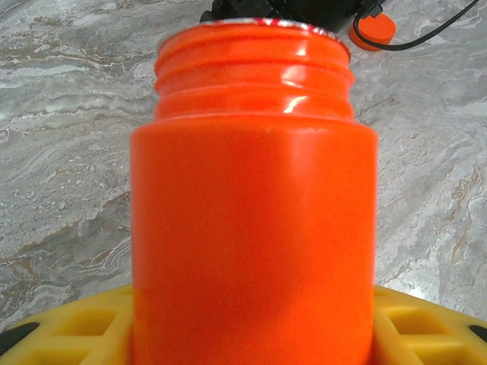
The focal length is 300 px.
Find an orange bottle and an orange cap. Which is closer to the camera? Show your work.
Orange bottle: at (254, 170), depth: about 4.9 cm
Orange cap: at (377, 30), depth: about 35.2 cm
Comparison: 4.9 < 35.2
Answer: orange bottle
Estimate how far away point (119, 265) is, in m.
0.222
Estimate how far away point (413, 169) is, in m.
0.286
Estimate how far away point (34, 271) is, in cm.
21.5
